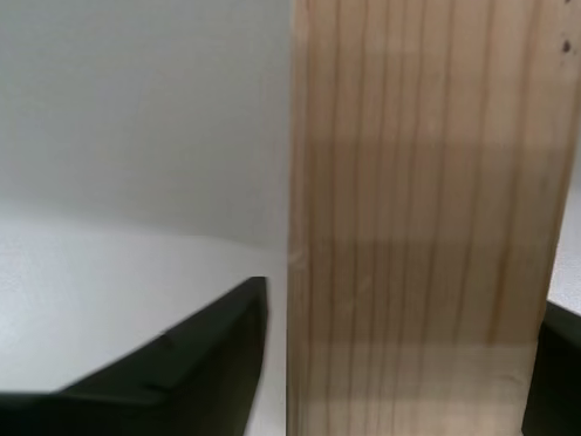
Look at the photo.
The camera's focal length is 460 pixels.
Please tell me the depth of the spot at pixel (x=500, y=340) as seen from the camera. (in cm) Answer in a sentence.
Seen from the camera, the spot at pixel (x=500, y=340) lies at a depth of 6.4 cm.
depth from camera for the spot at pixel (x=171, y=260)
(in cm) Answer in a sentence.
The spot at pixel (x=171, y=260) sits 13.3 cm from the camera.
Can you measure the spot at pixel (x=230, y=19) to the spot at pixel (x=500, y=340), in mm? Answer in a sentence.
The spot at pixel (x=230, y=19) and the spot at pixel (x=500, y=340) are 95 mm apart.
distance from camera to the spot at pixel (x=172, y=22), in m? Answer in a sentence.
The depth of the spot at pixel (x=172, y=22) is 0.116 m.
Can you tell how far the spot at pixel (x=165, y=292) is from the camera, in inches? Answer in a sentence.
Seen from the camera, the spot at pixel (x=165, y=292) lies at a depth of 5.3 in.
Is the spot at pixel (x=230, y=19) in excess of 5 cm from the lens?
yes
